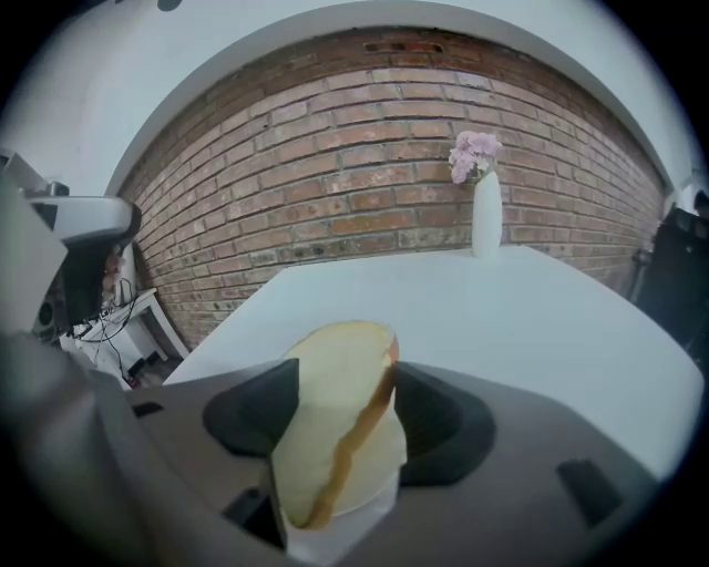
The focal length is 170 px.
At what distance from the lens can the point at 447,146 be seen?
32.4 centimetres

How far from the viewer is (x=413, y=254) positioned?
445 millimetres

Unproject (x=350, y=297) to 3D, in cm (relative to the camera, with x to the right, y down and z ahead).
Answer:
(-0.1, 2.9, 29.8)

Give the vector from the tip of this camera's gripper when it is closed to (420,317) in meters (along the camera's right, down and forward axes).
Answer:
(0.104, -0.003, 0.114)

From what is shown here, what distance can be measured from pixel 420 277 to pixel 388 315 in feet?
0.437

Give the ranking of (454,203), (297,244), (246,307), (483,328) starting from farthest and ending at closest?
(297,244) → (454,203) → (246,307) → (483,328)

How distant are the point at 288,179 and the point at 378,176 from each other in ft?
0.790

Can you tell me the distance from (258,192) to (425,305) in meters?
0.518

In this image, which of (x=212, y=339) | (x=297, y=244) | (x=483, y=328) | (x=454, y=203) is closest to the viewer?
(x=483, y=328)

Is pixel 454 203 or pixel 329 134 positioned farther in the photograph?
pixel 454 203

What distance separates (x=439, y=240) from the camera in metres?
0.429

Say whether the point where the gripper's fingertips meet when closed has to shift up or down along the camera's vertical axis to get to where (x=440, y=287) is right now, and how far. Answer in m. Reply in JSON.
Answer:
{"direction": "up", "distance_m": 0.042}

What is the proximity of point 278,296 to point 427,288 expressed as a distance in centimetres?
29.3

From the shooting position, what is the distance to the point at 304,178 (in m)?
0.398

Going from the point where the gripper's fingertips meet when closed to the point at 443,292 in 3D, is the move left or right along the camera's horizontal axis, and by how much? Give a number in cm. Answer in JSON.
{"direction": "right", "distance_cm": 16.4}

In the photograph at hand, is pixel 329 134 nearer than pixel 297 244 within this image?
Yes

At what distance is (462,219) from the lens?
1.299 ft

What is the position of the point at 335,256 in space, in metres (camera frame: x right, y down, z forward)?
(-0.046, -0.072, 0.482)

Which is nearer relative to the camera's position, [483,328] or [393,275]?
[483,328]

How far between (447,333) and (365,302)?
5.28 inches

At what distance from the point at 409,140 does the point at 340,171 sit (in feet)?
0.630

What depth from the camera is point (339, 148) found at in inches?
14.15

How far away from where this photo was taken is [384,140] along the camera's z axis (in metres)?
0.339

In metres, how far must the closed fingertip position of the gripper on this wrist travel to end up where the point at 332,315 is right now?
0.150

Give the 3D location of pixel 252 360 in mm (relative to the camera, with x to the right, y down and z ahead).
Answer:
(-125, 101, 183)

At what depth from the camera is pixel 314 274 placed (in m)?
0.420

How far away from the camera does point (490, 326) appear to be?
0.577 feet
